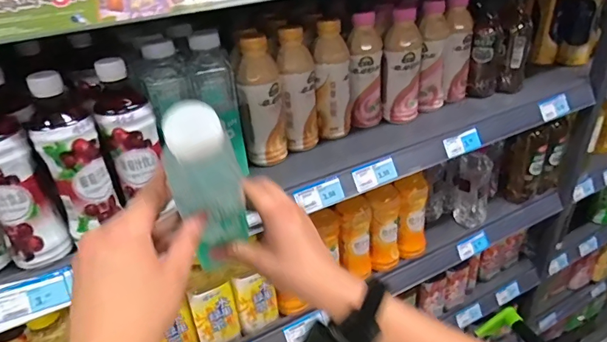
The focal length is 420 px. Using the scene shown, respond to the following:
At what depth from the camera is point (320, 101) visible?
0.72 meters

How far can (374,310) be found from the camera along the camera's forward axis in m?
0.38

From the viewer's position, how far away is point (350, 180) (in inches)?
25.99

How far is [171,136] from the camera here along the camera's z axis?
297 millimetres

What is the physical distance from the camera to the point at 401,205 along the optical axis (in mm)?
806

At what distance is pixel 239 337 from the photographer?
0.72 m

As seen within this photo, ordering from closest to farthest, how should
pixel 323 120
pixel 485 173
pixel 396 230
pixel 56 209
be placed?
1. pixel 56 209
2. pixel 323 120
3. pixel 396 230
4. pixel 485 173

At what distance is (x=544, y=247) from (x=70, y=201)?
119.9 centimetres

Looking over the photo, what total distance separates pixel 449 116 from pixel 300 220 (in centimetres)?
53.7

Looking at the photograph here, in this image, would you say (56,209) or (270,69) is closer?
(56,209)

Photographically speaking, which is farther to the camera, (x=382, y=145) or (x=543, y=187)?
(x=543, y=187)

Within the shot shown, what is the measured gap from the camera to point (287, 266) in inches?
15.44

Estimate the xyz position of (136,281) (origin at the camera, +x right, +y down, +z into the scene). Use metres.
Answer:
(-0.112, 0.074, 0.286)

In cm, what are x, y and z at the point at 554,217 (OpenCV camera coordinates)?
(66.8, 12.4, 112.9)

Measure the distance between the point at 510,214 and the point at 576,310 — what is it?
30.48 inches

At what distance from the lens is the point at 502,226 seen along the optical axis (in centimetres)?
111.8

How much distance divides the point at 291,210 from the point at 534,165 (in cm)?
78.3

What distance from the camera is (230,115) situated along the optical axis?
59.9 centimetres

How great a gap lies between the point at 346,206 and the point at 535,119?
42.8 cm

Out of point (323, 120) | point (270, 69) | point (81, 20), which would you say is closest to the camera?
point (81, 20)

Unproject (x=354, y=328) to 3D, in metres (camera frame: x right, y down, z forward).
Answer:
(0.045, 0.139, 0.376)

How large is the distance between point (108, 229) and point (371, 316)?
22.9 cm

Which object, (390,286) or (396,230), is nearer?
(396,230)
